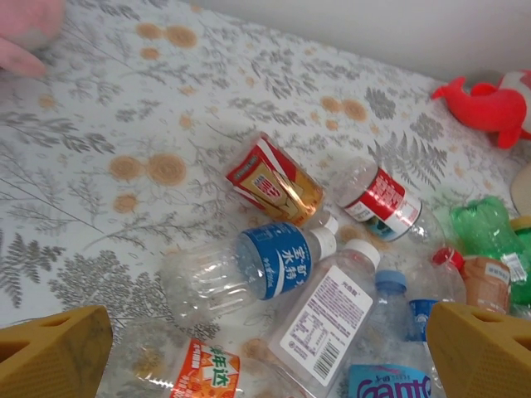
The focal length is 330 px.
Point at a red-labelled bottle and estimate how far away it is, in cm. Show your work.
Position in the image: (274, 182)
Edge pixels: (265, 212), (304, 171)
Apparent size = √((304 - 265)² + (212 - 171)²) = 57 px
Actual size ≈ 5.8 cm
Depth = focal length · actual size / apparent size = 330 · 5.8 / 57 = 33.6 cm
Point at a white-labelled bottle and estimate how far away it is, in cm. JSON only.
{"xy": [328, 323], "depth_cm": 28.8}
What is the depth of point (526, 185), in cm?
55.3
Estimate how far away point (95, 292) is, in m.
0.27
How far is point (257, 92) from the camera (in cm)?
43.4
